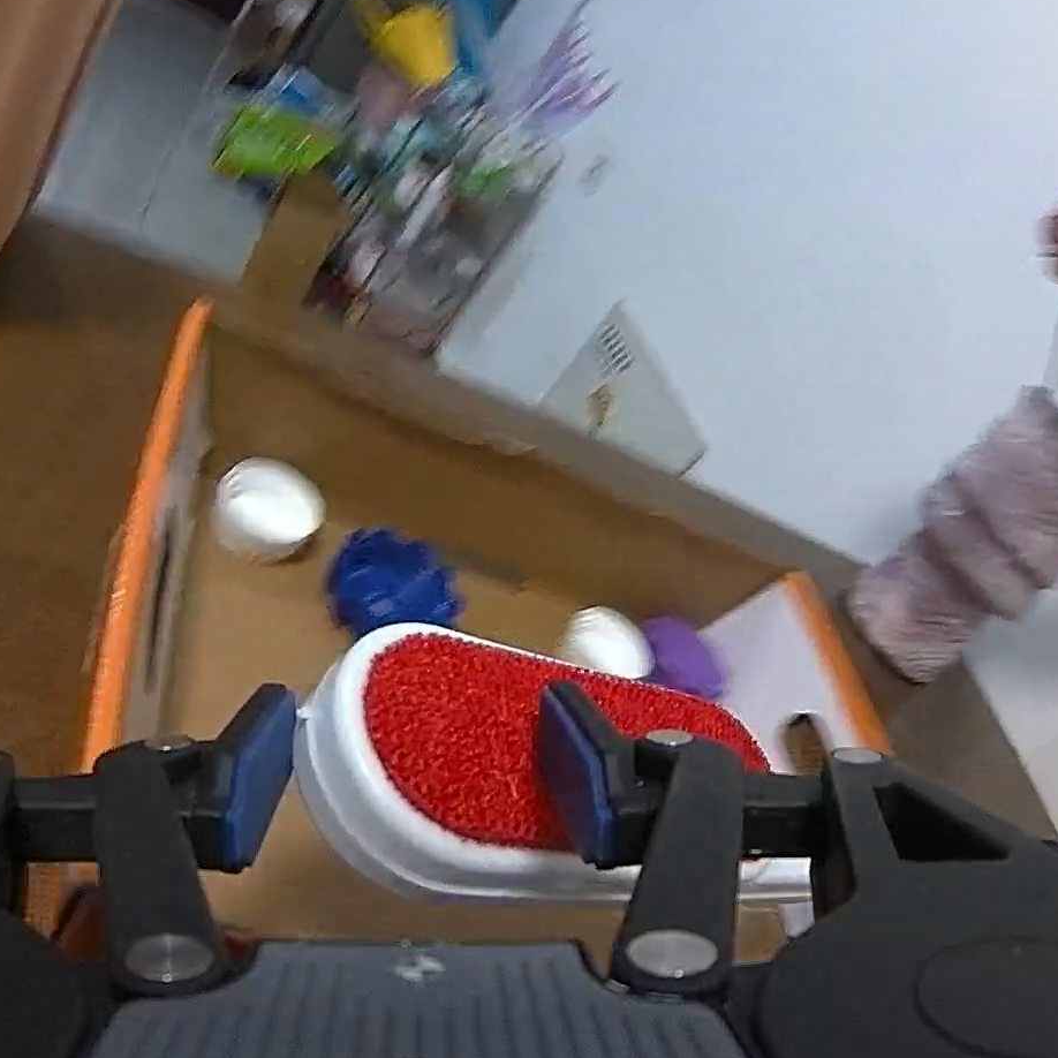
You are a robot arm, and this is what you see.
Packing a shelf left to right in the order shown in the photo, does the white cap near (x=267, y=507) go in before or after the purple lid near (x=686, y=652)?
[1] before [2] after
[1]
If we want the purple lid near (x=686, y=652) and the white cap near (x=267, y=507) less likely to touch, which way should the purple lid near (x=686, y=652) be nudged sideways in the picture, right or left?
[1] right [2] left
[1]
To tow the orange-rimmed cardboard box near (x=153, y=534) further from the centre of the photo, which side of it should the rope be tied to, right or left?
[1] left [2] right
[1]
